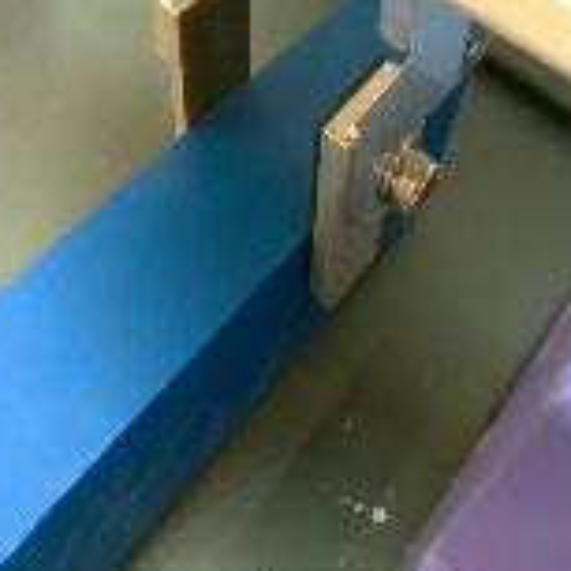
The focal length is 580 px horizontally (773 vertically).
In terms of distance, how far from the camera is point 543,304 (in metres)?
0.191

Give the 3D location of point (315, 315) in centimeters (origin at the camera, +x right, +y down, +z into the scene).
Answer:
(0.7, 0.6, 15.0)

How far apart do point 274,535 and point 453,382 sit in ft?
0.210

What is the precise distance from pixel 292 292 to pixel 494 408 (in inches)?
2.87

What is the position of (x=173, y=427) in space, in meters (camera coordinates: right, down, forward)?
(-0.022, 0.021, 0.114)

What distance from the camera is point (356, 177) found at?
0.358 feet

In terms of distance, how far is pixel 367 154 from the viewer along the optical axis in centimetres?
10.8

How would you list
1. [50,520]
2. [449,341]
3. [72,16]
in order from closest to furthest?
[50,520] → [449,341] → [72,16]

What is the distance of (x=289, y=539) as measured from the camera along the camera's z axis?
5.73 inches

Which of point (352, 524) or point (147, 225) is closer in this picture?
point (147, 225)

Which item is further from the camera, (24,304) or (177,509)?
(177,509)

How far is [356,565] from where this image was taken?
0.145m

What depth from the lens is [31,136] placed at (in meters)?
0.199

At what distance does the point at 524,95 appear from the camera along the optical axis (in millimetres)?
239

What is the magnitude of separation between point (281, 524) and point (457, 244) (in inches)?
3.74

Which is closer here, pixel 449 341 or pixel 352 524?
pixel 352 524

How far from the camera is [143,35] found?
230mm

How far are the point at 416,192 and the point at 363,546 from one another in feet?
0.242

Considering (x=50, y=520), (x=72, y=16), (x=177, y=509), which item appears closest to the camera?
(x=50, y=520)

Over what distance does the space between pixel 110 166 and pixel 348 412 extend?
0.102 meters

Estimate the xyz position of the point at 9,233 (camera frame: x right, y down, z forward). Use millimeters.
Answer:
(-87, -12, 178)

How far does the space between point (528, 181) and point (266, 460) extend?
0.127 m

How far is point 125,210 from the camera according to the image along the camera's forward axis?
4.93 inches
